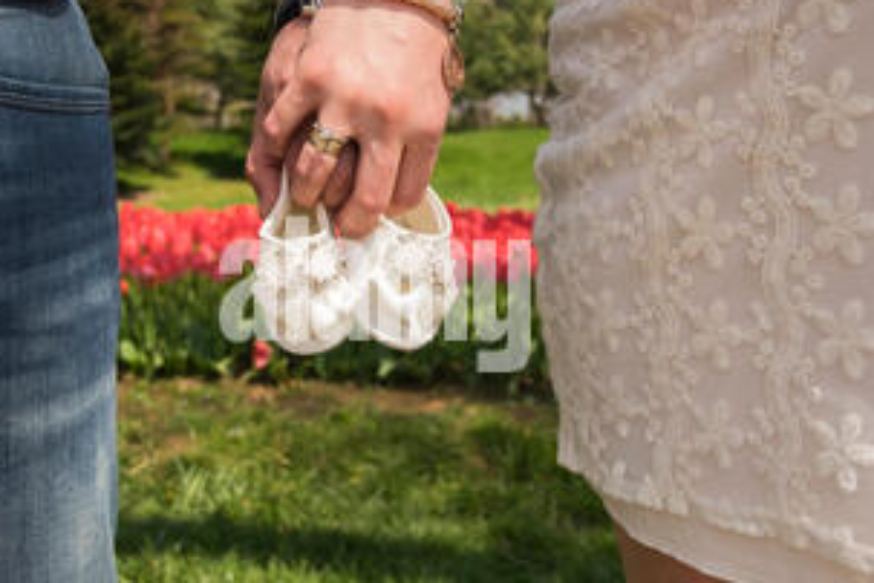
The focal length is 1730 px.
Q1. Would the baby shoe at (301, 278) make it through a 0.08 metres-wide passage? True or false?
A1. True

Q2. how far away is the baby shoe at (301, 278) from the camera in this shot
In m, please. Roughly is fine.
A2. 0.78 metres

